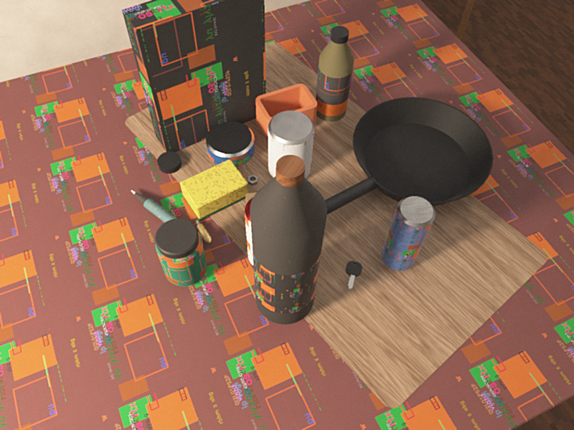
how far away is the cap located at 169,162 from the camera in this shot
Use meters. Just the number.
Answer:
0.919
quick q: the can located at 230,143 farther from cam than the jar located at 181,252? Reply YES or NO.
Answer:
YES
How far apart are the can located at 230,143 and the point at 323,112 in real space, point to point, in meters? Just the number.
Answer:
0.191
Estimate the camera's range to the bottle located at 334,76. Use meters. Just the number.
Answer:
0.907
Distance of the cap located at 169,162 relative to the bottle located at 334,76, in meters? Just the number.
Answer:
0.321
Which is the more distant of the point at 175,269 and the point at 323,112?
Answer:
point at 323,112
which is deeper the point at 16,223 or the point at 358,54
Answer:
point at 358,54
